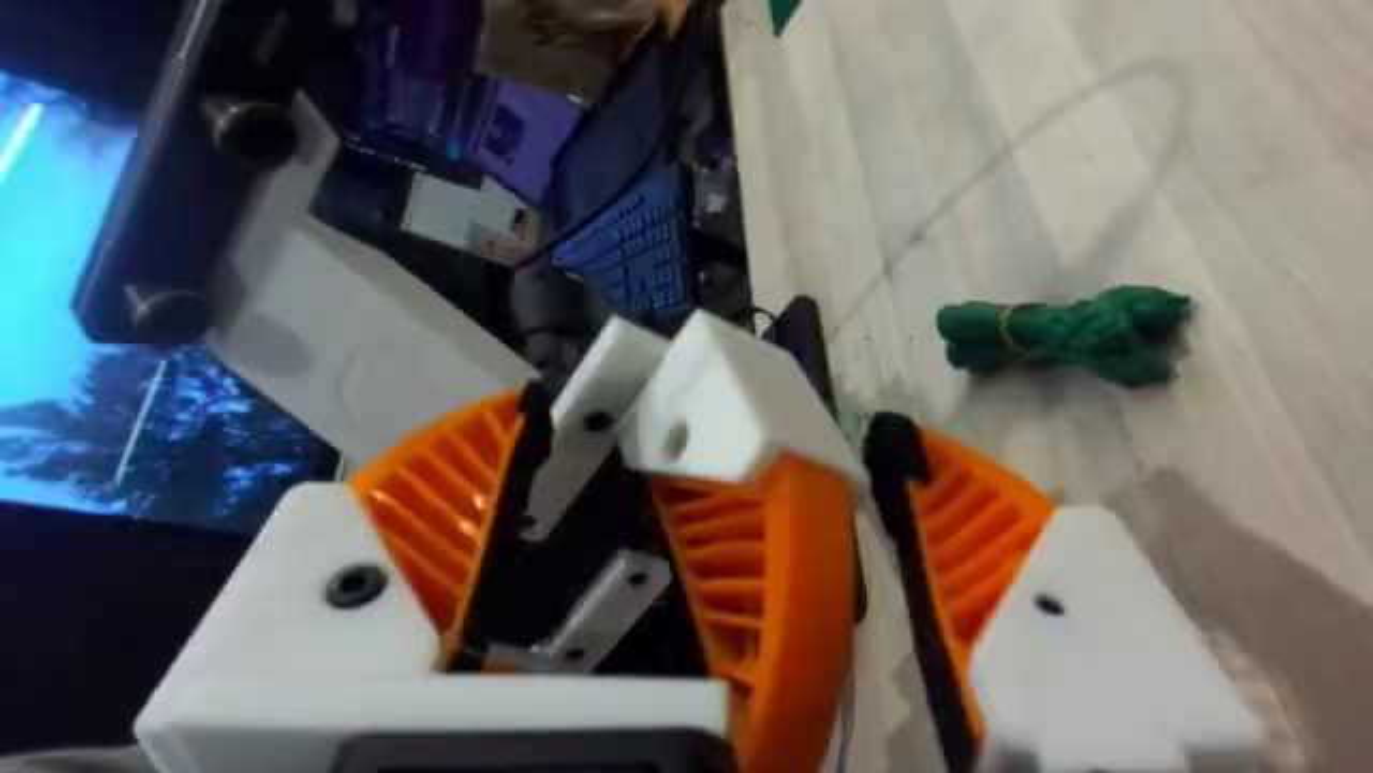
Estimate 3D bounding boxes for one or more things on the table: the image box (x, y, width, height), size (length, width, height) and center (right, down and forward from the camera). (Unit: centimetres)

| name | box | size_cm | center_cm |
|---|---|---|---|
| green rope bundle | [935, 286, 258, 103] | [8.7, 3.0, 2.8] | [13.2, -1.9, 28.5] |

